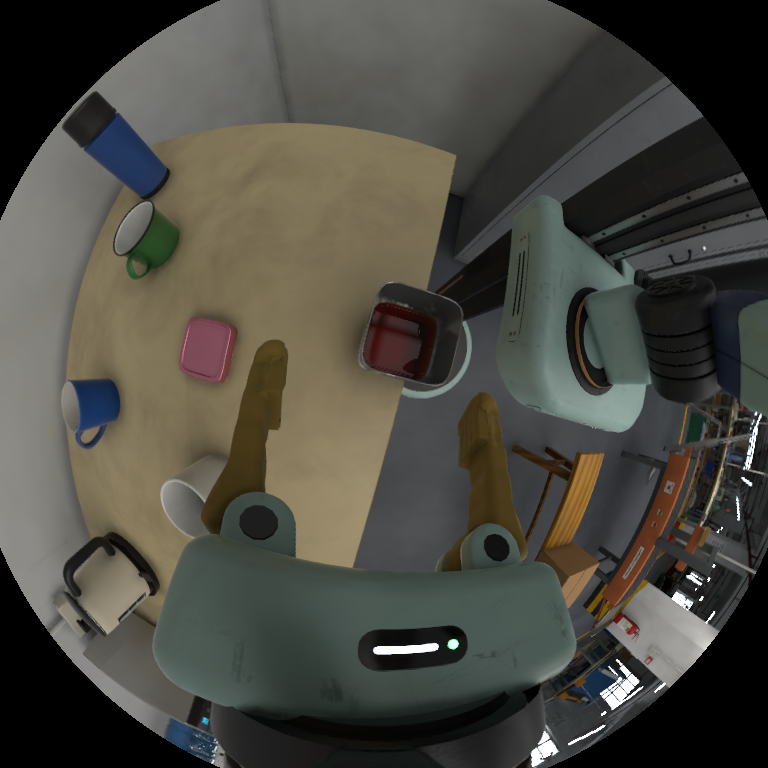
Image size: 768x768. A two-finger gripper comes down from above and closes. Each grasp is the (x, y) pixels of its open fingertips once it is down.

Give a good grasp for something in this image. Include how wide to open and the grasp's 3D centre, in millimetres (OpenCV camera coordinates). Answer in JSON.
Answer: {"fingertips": [[200, 382], [222, 317]], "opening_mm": 90, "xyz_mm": [-224, -44, 269]}

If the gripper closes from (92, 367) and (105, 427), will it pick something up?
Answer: No

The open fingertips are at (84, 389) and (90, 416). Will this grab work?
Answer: No

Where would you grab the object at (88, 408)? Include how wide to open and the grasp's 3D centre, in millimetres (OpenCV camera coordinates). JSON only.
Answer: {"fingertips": [[80, 375], [88, 433]], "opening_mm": 90, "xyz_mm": [-462, 32, 182]}

